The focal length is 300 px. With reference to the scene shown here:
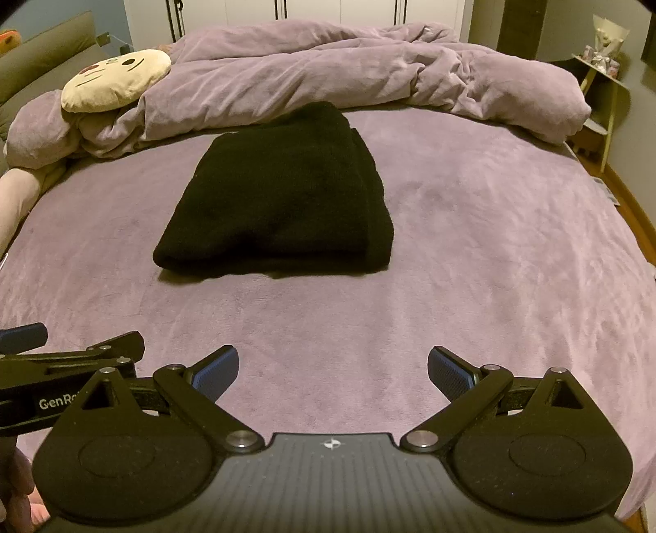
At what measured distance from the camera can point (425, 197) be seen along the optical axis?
0.43 m

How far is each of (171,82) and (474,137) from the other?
27.43 inches

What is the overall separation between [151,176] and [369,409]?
1.855ft

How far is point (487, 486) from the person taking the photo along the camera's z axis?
1.40 inches

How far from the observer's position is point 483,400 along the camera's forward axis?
0.06 m

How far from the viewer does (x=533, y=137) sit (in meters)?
0.57

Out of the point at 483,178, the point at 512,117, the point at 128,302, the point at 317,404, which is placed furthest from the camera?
the point at 512,117

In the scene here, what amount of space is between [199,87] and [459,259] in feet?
2.11

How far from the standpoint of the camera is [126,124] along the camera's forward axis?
53.7 cm

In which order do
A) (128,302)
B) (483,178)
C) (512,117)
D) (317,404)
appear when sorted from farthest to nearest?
(512,117), (483,178), (128,302), (317,404)

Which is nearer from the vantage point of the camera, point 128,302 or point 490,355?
point 490,355

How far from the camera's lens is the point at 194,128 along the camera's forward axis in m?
0.58

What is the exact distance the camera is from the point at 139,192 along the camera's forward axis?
47.9cm

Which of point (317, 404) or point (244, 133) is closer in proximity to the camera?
point (317, 404)

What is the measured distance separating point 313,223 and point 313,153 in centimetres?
11.9

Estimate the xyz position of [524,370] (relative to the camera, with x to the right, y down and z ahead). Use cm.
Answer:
(20.2, 10.0, 26.2)

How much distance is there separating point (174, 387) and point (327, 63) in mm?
687

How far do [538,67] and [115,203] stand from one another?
960 mm

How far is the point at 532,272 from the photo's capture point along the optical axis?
338 millimetres

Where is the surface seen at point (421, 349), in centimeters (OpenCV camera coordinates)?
(8.9, 7.4, 28.8)

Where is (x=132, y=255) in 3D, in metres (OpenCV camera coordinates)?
(-0.292, -0.029, 0.379)

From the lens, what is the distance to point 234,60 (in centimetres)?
64.8

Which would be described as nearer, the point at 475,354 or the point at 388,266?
the point at 475,354
